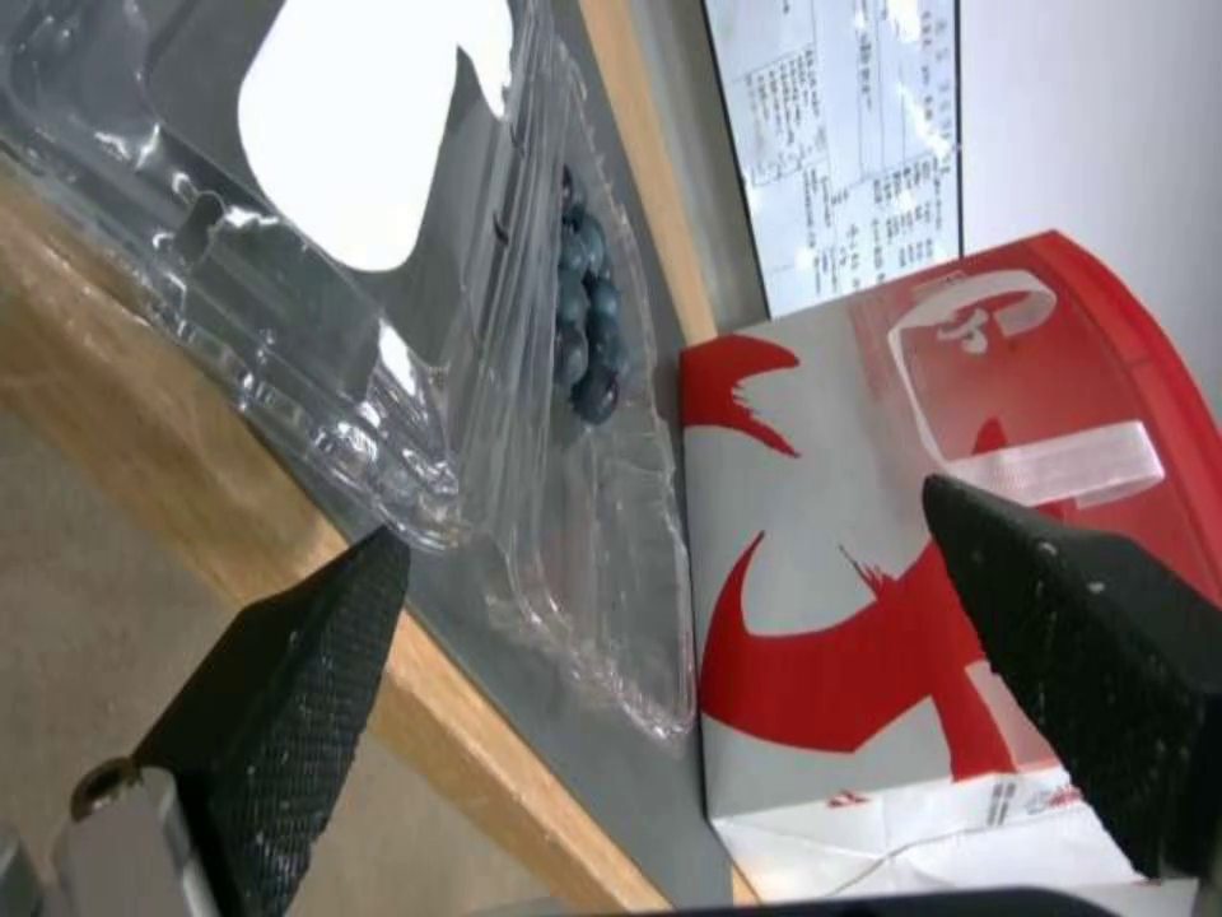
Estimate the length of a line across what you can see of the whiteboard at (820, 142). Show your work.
Real size ≈ 89.0 cm
Edge pixels: (738, 159), (957, 115)
Apparent size = √((957 − 738)² + (159 − 115)²) = 223 px
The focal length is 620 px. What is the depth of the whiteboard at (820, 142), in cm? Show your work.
Distance = focal length × real size / apparent size = 620 × 89.0 / 223 = 247.4 cm
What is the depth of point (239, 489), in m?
0.108
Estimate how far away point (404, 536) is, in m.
0.144
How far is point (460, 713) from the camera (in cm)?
15.4
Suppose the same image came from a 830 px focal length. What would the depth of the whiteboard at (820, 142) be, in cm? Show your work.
Distance = focal length × real size / apparent size = 830 × 89.0 / 223 = 331.3 cm
